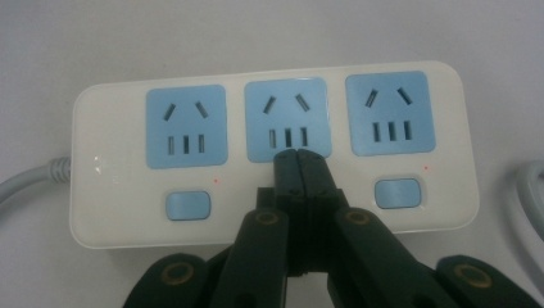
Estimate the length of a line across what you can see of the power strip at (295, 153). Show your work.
Physical span ≈ 16.1 cm
Edge pixels: (72, 168), (469, 143)
Span in the image = √((469 - 72)² + (168 - 143)²) = 398 px
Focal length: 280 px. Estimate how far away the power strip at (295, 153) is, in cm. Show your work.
Distance from the camera = focal length · physical span / span in the image = 280 · 16.1 / 398 = 11.3 cm
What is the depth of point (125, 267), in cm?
13.6
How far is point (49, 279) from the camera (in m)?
0.14
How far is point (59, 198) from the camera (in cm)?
14.2
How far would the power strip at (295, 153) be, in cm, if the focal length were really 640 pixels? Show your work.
Distance from the camera = focal length · physical span / span in the image = 640 · 16.1 / 398 = 25.9 cm
